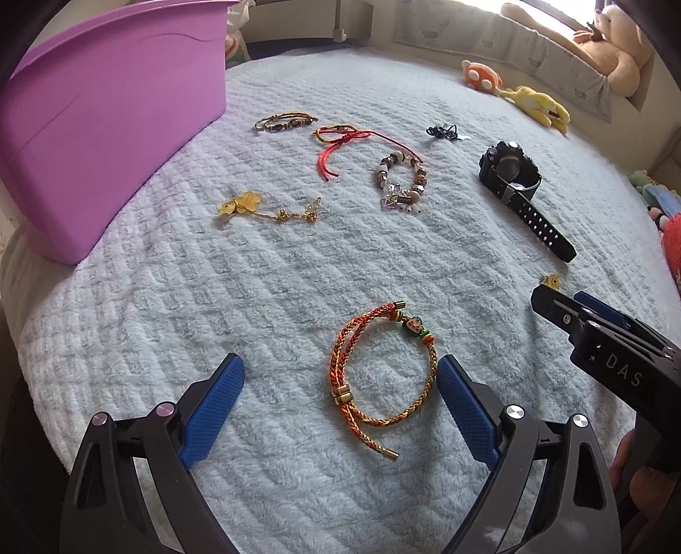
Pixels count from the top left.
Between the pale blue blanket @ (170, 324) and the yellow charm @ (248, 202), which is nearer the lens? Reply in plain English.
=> Of the yellow charm @ (248, 202) and the pale blue blanket @ (170, 324), the one in front from the camera's view is the pale blue blanket.
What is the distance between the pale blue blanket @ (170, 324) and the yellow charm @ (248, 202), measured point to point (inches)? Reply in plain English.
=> Measured in 3D, the distance from the pale blue blanket @ (170, 324) to the yellow charm @ (248, 202) is 4.0in.
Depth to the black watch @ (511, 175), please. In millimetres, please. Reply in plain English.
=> The camera is separated from the black watch @ (511, 175) by 216mm.
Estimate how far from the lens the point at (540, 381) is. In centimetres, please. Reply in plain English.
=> Seen from the camera, the point at (540, 381) lies at a depth of 11.2cm.
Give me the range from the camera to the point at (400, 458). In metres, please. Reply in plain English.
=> The camera sees the point at (400, 458) at a depth of 0.093m.
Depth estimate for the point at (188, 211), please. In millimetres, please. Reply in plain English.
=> From the viewpoint of this photo, the point at (188, 211) is 167mm away.
